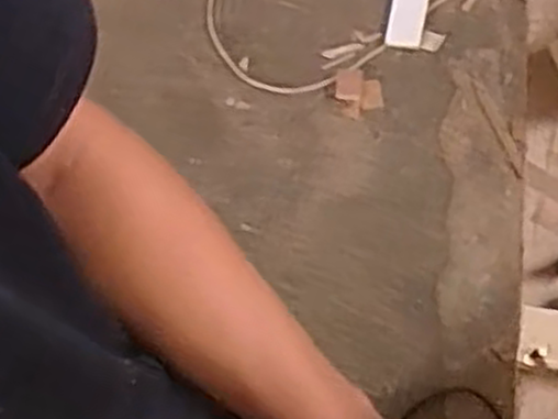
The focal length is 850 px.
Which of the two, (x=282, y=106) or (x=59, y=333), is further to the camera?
(x=282, y=106)

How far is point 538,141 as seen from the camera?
747 mm

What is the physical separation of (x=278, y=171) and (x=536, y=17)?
0.88 m

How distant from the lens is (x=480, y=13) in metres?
1.68

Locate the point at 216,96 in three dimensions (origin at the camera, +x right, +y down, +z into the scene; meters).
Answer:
(-0.120, -0.224, 1.718)

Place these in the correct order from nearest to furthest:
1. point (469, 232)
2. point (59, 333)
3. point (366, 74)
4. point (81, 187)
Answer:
point (59, 333), point (81, 187), point (469, 232), point (366, 74)

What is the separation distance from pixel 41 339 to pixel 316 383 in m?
0.18

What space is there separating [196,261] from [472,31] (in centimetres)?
132.8

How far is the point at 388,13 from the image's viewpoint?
172.3 cm

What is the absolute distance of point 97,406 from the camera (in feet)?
1.37

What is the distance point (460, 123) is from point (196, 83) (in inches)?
20.97

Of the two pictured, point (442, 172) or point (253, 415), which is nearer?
point (253, 415)

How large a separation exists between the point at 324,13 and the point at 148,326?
135.1 cm

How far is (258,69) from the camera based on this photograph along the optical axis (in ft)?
5.61

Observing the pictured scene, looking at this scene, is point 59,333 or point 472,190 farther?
point 472,190

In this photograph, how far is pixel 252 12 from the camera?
5.820 ft

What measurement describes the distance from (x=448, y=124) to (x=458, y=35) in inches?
7.90

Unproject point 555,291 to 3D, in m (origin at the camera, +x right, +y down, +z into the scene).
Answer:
(0.228, 0.070, 0.690)

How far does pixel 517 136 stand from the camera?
1.57 m

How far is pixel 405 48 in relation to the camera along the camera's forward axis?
169.2cm

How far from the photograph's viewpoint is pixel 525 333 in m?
0.66

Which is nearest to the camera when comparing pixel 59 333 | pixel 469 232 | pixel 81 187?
pixel 59 333

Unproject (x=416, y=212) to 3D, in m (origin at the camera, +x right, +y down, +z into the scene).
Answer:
(0.253, 0.007, 1.560)
